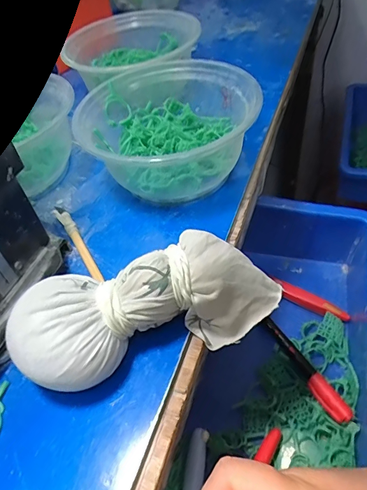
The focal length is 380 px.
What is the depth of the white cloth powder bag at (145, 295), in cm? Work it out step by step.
Opposite edges: (10, 358), (262, 271)
Real size: about 14.6 cm
Size in the image = sqrt((262 - 10)^2 + (358 - 271)^2) = 267 px
Distance = focal length * real size / size in the image = 380 * 14.6 / 267 = 20.8 cm
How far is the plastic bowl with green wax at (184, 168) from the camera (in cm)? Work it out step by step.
Opposite edges: (72, 116), (258, 116)
Real size: about 14.6 cm
Size in the image = 258 - 72 = 186 px
Distance = focal length * real size / size in the image = 380 * 14.6 / 186 = 29.8 cm
